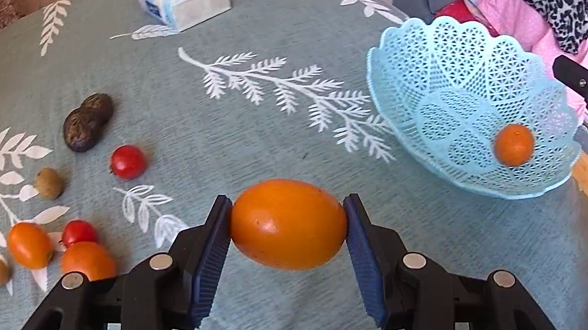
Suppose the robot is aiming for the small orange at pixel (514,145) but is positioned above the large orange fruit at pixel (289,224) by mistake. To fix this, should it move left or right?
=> right
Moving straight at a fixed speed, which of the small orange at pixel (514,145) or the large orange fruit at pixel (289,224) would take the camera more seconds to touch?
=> the small orange
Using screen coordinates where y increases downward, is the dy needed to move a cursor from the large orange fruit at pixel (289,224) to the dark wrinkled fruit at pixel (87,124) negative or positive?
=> negative
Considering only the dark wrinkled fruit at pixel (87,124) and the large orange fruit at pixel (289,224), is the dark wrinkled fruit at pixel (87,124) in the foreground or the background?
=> the background
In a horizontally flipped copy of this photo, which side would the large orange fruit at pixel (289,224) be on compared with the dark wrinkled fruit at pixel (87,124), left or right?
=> left
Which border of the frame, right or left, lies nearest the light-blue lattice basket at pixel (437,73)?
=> right
